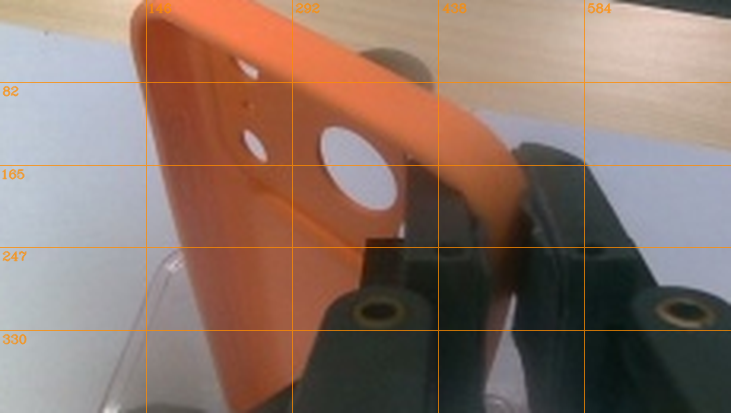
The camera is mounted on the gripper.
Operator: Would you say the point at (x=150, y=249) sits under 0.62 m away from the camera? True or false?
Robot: true
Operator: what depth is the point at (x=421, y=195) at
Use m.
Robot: That's 0.092 m.
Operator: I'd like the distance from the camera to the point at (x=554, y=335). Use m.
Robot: About 0.078 m from the camera.
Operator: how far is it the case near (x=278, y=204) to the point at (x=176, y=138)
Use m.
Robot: That's roughly 0.027 m.
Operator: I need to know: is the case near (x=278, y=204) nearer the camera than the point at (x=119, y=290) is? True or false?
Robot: true
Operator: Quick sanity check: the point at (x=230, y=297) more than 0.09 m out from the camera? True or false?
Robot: true
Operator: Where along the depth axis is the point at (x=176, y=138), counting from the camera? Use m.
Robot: Its depth is about 0.129 m.
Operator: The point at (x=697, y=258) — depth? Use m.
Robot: 0.242 m.
